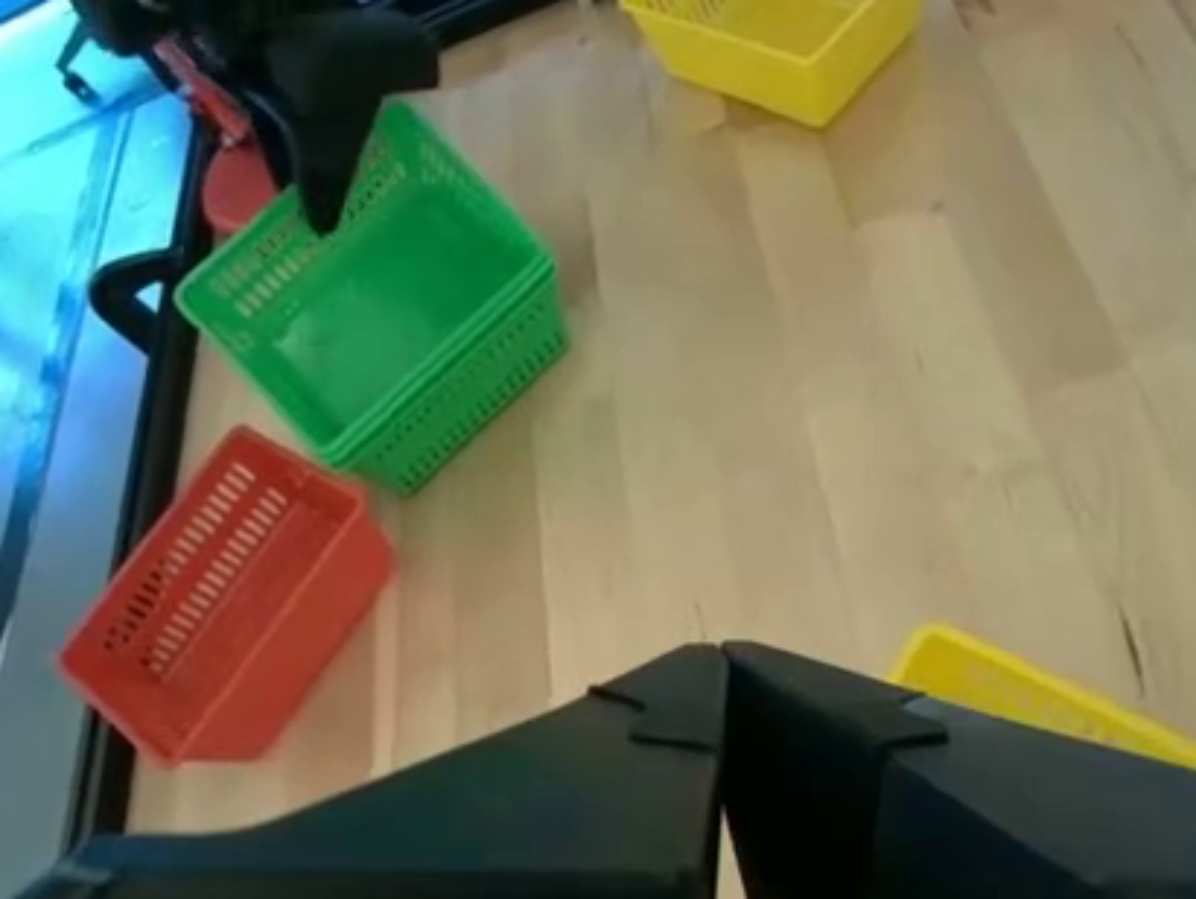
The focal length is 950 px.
Compared to the green basket at (386, 322), is the red basket at (211, 634) down or up on screen?
=> down
Based on the photo, is the green basket at (386, 322) narrow enough to grip with fingers that open to 70 mm?
=> no
left or right: which way must the red basket at (211, 634) shift to be centred horizontally in the frame?
=> right
